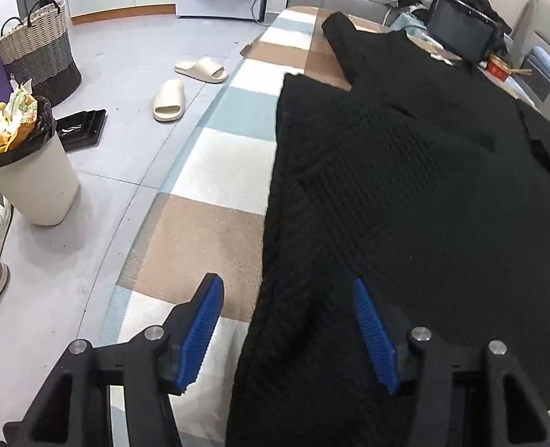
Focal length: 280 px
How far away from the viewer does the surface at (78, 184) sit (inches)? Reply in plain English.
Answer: The camera sees the surface at (78, 184) at a depth of 30.9 inches.
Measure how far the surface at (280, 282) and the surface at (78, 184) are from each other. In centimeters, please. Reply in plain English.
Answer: The real-world distance between the surface at (280, 282) and the surface at (78, 184) is approximately 96.3 centimeters.
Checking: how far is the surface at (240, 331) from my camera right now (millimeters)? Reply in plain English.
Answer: The estimated depth of the surface at (240, 331) from the camera is 150 millimeters.
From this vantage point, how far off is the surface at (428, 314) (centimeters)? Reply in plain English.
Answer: The distance from the camera to the surface at (428, 314) is 14.6 centimeters.
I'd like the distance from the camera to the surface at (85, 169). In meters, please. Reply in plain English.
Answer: In this image, the depth of the surface at (85, 169) is roughly 0.852 meters.
